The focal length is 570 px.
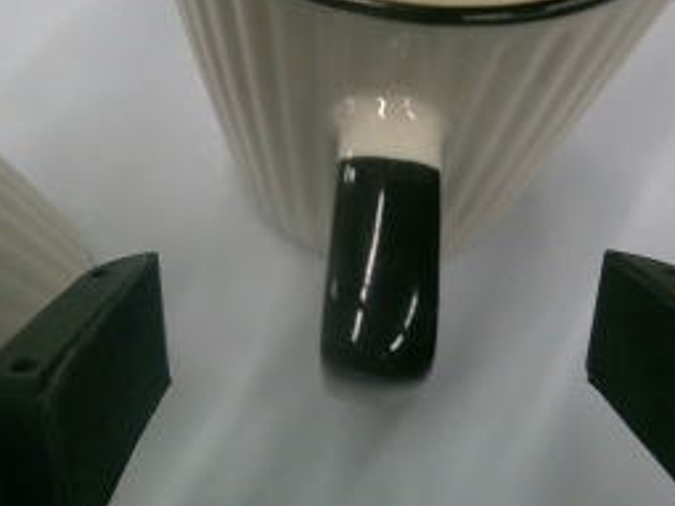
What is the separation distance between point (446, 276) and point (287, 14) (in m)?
0.100

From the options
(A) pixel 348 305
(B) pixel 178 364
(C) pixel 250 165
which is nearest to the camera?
(A) pixel 348 305

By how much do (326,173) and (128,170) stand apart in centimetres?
8.5

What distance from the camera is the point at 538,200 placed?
162mm

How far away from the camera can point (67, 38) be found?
0.178 metres

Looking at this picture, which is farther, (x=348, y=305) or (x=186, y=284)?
(x=186, y=284)

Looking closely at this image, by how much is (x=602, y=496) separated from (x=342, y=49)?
124mm

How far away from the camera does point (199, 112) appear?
0.556ft

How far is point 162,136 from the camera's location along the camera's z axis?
6.56 inches

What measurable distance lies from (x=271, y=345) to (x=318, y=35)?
0.094 metres

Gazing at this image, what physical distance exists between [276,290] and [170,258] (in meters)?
0.030

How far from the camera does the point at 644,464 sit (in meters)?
0.140

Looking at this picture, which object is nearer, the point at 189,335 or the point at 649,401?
the point at 649,401

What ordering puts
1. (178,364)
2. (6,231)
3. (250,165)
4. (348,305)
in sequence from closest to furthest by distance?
(348,305), (6,231), (250,165), (178,364)

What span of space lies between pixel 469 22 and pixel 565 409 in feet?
0.365

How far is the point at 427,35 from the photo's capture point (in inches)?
2.53

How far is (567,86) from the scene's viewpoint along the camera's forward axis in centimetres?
8.0

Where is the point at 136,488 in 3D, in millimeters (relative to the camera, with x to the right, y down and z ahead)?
(-48, 56, 135)

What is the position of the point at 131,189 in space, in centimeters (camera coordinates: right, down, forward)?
(-5.9, -1.8, 16.0)

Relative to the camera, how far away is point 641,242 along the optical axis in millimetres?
159

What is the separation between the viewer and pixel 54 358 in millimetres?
66

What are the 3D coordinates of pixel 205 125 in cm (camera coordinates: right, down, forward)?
(-3.9, -3.8, 16.8)

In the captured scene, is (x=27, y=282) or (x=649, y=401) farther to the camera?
(x=27, y=282)
